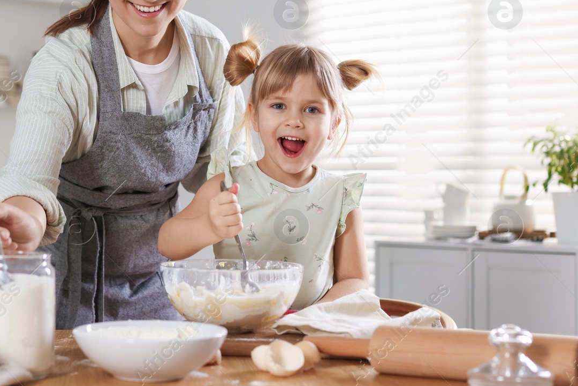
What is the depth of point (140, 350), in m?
0.80
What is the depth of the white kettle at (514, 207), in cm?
267.6
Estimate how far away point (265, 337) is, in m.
0.98
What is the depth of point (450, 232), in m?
2.73
